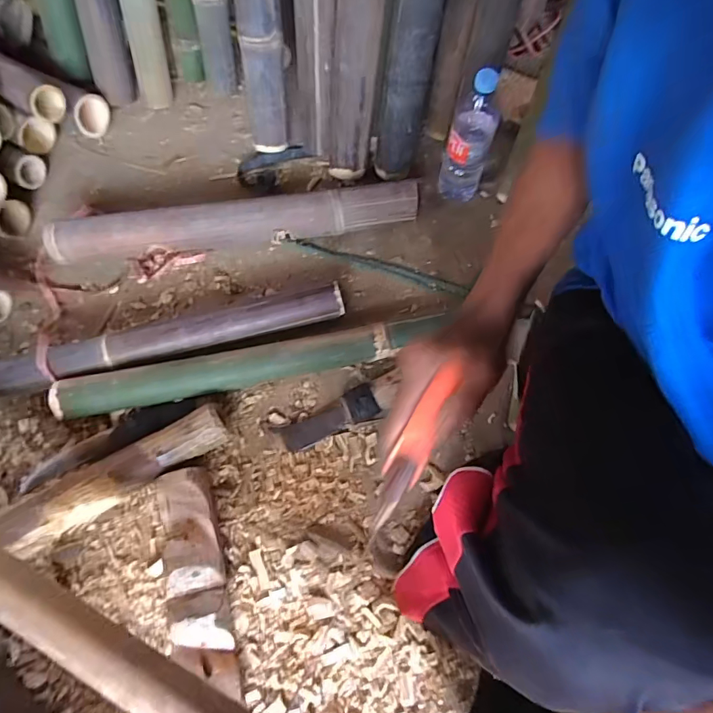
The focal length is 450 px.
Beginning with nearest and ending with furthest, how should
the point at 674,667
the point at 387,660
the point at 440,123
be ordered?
the point at 674,667 → the point at 387,660 → the point at 440,123

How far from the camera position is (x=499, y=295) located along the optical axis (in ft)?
1.39

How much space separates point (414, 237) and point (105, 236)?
522mm

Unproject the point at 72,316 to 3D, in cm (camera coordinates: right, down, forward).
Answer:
(-48.5, -6.8, 76.2)

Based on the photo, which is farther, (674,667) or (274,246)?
(274,246)

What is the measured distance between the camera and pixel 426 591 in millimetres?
433

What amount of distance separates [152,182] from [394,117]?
1.555ft

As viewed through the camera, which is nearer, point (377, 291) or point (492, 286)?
point (492, 286)

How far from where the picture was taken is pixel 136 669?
42.5 cm

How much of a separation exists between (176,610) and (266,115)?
0.78m

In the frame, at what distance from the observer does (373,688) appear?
0.56 meters

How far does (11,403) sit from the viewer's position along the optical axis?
0.70 m

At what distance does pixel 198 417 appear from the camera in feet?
2.04

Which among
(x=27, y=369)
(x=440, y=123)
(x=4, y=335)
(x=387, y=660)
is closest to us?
(x=387, y=660)

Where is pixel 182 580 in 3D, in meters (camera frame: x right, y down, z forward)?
(-0.220, 0.283, 0.563)

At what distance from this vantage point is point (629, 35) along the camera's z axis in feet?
0.72

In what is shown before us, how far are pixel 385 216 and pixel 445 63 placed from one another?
289 millimetres

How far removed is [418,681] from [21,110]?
1.11 metres

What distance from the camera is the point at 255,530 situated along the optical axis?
2.048 feet

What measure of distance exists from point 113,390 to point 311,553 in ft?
1.20

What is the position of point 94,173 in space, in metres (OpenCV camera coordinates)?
(-0.504, -0.352, 0.859)

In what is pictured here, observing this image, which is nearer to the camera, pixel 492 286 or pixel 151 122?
pixel 492 286

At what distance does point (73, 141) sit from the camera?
88.2 cm
